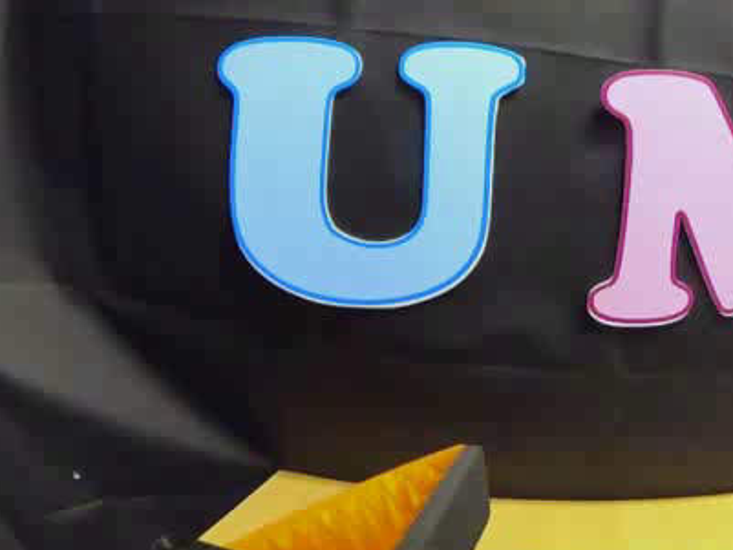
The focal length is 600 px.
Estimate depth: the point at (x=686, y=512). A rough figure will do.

23in

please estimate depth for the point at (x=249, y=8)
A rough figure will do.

24in

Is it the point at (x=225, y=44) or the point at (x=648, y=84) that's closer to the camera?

the point at (x=648, y=84)

